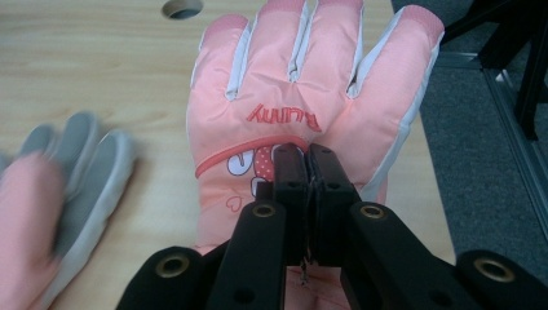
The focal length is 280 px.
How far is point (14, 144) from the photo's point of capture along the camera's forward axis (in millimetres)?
239

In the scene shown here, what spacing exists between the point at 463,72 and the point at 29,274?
135.1 cm

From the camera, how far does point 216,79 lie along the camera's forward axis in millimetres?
135

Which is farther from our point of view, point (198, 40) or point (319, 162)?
point (198, 40)

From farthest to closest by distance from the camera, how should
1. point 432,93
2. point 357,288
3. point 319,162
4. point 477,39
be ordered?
point 477,39 → point 432,93 → point 319,162 → point 357,288

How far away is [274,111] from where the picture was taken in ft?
0.406

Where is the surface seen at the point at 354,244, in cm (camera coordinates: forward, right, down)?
(6.7, 1.9, 2.2)

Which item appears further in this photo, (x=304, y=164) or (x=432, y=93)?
(x=432, y=93)

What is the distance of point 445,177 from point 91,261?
3.105 ft

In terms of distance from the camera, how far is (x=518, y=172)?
34.47 inches

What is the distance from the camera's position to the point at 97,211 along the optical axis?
0.184 metres

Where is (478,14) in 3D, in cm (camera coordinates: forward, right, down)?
(96.8, 71.3, -48.6)

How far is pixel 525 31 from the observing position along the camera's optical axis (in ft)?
3.135

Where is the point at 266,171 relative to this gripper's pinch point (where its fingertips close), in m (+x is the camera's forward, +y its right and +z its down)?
(0.008, -0.012, 0.001)

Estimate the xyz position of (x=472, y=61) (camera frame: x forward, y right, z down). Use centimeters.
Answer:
(110.9, 79.1, -37.2)

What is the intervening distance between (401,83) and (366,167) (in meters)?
0.041

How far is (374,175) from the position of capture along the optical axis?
0.418 ft

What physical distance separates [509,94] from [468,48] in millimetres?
255

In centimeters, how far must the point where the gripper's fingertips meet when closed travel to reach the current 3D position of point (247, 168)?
2.4

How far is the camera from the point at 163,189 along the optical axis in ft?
0.699

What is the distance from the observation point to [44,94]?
269 mm

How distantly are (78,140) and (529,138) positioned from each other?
1.237 meters

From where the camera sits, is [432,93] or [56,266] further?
[432,93]

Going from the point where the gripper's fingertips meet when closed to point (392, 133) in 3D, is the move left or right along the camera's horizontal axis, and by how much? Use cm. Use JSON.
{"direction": "right", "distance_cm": 4.4}

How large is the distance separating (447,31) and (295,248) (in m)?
1.234

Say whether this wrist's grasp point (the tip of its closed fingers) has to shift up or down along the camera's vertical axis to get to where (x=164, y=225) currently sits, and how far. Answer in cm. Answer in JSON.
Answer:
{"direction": "down", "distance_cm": 4.4}

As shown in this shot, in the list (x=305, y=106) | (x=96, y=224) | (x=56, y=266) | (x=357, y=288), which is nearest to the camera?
(x=357, y=288)
